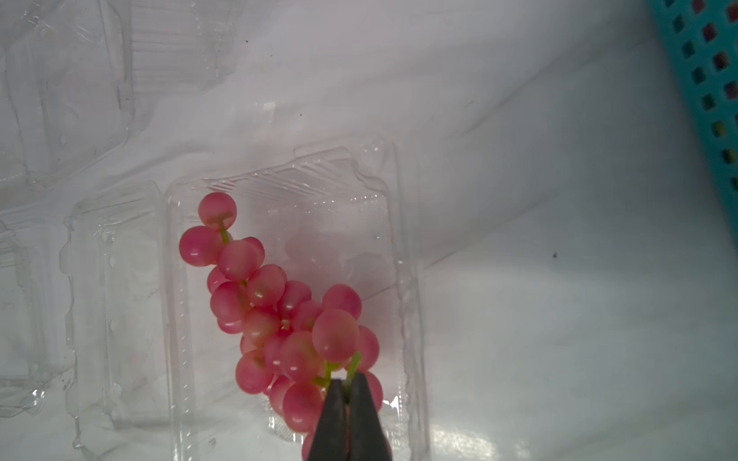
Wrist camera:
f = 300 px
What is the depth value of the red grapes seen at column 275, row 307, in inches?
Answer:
5.5 in
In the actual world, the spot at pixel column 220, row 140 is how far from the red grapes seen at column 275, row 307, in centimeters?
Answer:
12.4 cm
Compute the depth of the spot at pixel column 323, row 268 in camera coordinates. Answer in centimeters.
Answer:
18.4 cm
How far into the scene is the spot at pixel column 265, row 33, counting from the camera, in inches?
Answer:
7.7 in
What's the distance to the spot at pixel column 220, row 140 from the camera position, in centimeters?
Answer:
19.9 cm
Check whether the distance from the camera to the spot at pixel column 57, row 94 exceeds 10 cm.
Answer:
yes
